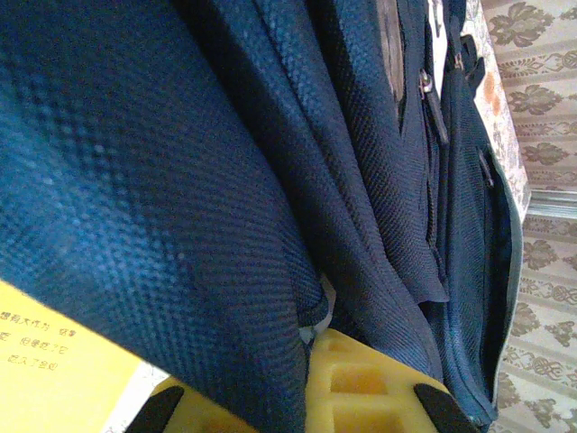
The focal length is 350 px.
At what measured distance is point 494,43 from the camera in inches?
19.58

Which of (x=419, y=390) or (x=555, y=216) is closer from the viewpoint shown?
(x=419, y=390)

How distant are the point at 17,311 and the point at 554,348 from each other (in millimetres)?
782

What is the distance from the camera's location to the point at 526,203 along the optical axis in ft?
2.265

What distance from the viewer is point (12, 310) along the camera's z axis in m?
0.134

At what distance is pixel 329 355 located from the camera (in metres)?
0.074

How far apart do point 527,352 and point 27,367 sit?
30.10 inches

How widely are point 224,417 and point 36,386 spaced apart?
0.132 metres

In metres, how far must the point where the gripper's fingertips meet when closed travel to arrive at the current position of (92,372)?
0.118

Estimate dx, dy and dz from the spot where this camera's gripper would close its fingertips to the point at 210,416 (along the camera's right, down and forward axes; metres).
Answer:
(-0.015, -0.001, -0.035)

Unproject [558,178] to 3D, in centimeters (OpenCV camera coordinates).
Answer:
(52.6, -7.7, 68.5)

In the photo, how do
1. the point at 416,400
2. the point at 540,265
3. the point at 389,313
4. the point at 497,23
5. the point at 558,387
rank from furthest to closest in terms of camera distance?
the point at 540,265 > the point at 558,387 > the point at 497,23 > the point at 389,313 > the point at 416,400

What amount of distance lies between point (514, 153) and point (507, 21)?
21.9 centimetres

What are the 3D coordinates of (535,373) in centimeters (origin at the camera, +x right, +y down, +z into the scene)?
(43.5, 28.0, 62.1)

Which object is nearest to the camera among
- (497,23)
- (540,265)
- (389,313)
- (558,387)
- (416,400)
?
(416,400)

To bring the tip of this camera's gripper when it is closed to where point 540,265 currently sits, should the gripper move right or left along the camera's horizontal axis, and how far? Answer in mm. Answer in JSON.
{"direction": "right", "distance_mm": 501}

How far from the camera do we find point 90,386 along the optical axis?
159mm

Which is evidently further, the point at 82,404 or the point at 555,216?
the point at 555,216

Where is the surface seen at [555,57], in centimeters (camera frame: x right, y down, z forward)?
(36.3, -22.0, 47.8)

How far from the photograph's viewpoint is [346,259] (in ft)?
0.290

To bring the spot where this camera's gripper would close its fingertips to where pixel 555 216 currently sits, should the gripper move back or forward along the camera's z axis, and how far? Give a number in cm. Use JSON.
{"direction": "forward", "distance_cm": 63.5}

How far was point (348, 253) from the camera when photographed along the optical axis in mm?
88

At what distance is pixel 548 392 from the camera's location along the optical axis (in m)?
0.599

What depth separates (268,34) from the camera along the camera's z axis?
0.066 m

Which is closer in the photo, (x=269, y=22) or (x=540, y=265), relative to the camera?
(x=269, y=22)

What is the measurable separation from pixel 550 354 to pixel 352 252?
73.7 centimetres

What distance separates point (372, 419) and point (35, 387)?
15.1 centimetres
